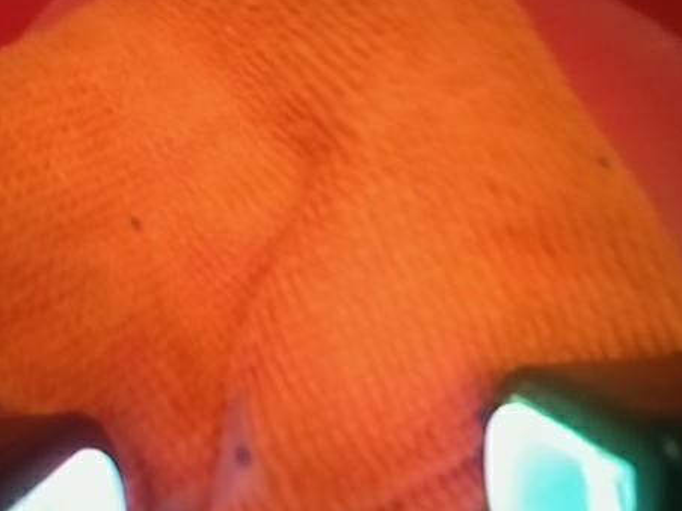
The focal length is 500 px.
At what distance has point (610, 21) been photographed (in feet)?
0.31

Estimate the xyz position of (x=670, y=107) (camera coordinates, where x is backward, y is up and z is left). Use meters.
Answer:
(-0.090, 0.027, -0.060)

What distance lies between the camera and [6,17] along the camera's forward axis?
0.09m

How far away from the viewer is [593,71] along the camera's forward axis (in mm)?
90

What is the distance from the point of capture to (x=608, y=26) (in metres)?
0.09

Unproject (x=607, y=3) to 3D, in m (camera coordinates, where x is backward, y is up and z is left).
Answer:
(-0.095, 0.049, -0.052)

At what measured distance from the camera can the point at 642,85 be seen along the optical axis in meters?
0.09

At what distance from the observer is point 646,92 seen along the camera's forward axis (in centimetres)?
9.1

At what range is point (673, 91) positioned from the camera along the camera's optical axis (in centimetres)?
9.1

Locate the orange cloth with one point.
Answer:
(275, 226)

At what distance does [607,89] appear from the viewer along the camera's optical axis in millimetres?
90
